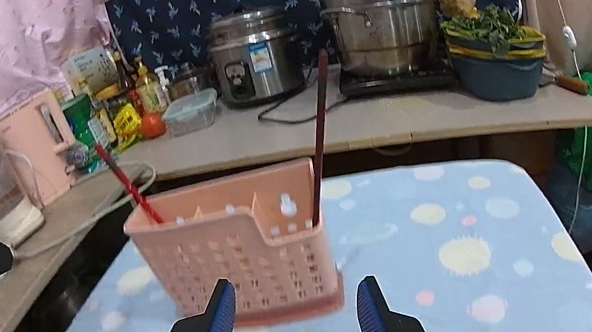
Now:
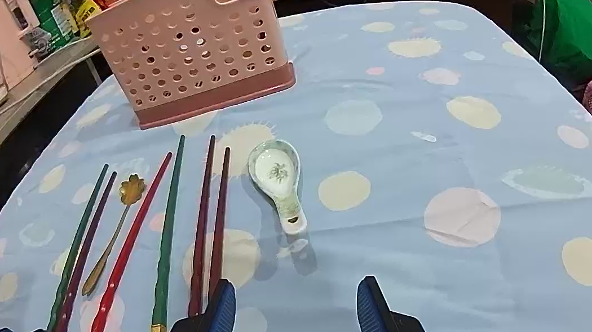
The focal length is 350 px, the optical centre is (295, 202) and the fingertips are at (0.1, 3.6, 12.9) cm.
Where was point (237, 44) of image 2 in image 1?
[286, 276]
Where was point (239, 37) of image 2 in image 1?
[289, 271]
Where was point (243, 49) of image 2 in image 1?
[292, 280]
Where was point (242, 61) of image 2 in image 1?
[291, 290]
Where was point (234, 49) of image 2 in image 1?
[283, 280]
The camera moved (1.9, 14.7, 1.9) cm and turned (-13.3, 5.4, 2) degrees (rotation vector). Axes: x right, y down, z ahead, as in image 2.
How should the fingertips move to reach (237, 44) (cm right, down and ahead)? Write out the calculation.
In image 1: (286, 276)
Lens distortion: too large to triangulate
Depth by eye ≈ 31.2 cm
Right of the camera ≈ -5.7 cm
Down from the camera ≈ -15.3 cm
From the fingertips = (right, down, depth) - fingertips = (-5.7, -15.3, 31.2) - (0.1, 3.6, 12.9) = (-5.8, -18.9, 18.3) cm
If I closed now, would that point be between the fingertips? no
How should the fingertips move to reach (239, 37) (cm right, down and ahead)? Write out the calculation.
In image 1: (289, 271)
Lens distortion: too large to triangulate
Depth by eye ≈ 30.7 cm
Right of the camera ≈ -5.4 cm
Down from the camera ≈ -15.8 cm
From the fingertips = (right, down, depth) - fingertips = (-5.4, -15.8, 30.7) - (0.1, 3.6, 12.9) = (-5.5, -19.4, 17.8) cm
If I closed now, would that point be between the fingertips? no
